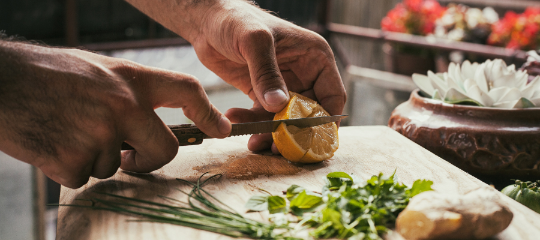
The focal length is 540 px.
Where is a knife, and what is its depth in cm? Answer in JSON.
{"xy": [242, 129], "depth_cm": 46.5}
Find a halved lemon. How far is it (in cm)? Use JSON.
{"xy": [305, 137], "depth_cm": 47.3}
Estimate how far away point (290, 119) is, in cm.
46.7
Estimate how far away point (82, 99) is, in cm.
38.5
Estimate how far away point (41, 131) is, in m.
0.380
